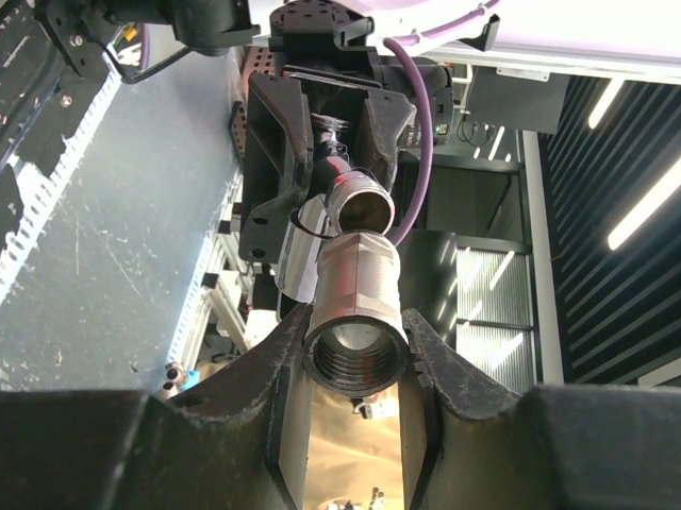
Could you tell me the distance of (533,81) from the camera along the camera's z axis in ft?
3.15

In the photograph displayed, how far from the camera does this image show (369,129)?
181mm

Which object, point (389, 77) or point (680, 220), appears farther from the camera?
point (680, 220)

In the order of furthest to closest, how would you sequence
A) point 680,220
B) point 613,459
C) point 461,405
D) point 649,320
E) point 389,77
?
point 649,320, point 680,220, point 389,77, point 461,405, point 613,459

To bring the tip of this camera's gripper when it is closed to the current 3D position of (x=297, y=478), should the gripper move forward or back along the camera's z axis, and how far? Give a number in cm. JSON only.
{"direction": "back", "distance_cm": 5.0}

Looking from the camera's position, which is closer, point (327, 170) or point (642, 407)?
point (642, 407)

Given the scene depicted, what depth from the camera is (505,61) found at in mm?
797

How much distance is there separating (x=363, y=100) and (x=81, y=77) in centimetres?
35.8

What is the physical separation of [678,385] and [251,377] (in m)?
3.20

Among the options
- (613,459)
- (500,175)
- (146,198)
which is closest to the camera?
(613,459)

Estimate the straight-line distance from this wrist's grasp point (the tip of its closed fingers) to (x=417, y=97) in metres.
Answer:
0.18

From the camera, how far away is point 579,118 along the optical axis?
13.377 ft

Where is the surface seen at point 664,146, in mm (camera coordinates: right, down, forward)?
(2141, -722, 2927)

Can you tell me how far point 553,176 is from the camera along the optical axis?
4288 mm

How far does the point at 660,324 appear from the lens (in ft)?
9.19

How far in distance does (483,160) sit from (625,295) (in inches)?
82.11

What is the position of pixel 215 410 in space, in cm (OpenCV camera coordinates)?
(-1.8, 2.2, 6.6)

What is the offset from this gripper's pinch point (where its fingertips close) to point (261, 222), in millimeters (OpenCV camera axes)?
(-42, -35, 77)

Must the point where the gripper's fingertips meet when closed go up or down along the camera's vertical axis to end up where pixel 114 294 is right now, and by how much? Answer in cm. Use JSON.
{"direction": "down", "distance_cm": 2.8}

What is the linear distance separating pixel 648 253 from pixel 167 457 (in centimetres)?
359.3

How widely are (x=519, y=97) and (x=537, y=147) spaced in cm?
404.4

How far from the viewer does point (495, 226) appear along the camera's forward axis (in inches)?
179.20

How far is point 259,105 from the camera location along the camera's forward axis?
0.19 metres

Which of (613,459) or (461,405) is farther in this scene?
(461,405)

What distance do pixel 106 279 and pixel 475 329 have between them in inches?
163.52

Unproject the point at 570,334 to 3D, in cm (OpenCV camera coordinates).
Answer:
(198.8, 68.2, 386.5)

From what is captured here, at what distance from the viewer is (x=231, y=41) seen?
453mm
